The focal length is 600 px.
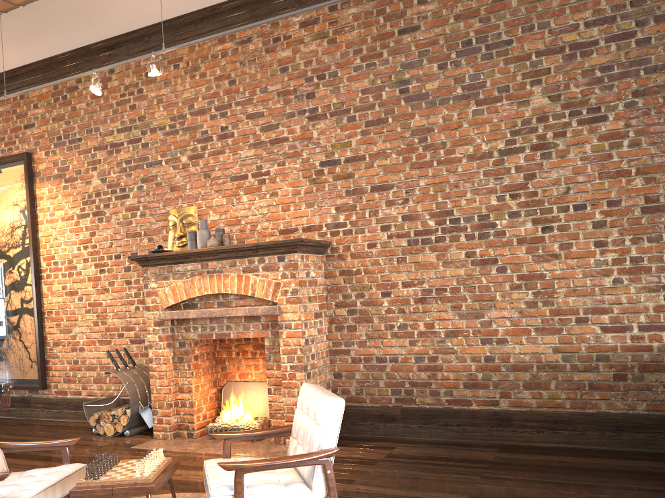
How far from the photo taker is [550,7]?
509cm

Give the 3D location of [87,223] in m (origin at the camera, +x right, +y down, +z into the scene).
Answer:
(-2.95, -0.30, 7.21)

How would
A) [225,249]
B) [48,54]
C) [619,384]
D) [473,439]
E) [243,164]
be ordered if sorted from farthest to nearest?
[48,54] > [243,164] > [225,249] > [473,439] > [619,384]

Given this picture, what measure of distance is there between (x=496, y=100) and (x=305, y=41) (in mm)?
1999

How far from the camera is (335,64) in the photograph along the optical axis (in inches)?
232

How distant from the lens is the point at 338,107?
19.2 feet

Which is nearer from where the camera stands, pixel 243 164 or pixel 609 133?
pixel 609 133

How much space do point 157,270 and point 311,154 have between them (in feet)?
6.36

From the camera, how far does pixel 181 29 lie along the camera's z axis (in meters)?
6.60

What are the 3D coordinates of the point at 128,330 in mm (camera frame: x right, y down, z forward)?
(-2374, 957, 6888)

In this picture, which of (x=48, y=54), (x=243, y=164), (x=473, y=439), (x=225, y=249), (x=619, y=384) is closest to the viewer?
(x=619, y=384)

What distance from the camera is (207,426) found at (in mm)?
5789

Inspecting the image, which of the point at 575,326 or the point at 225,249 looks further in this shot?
the point at 225,249

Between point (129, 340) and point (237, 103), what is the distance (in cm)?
297

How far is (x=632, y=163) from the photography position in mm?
4770

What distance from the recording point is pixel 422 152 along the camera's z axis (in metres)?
5.49

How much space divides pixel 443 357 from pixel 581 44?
2.83m

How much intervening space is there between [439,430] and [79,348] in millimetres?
4529

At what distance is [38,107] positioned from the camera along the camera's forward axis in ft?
25.0

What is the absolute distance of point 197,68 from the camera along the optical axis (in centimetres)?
659

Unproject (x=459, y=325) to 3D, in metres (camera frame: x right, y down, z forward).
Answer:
(1.13, 0.68, 5.28)

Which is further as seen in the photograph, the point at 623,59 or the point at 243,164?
the point at 243,164

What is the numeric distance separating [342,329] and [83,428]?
134 inches
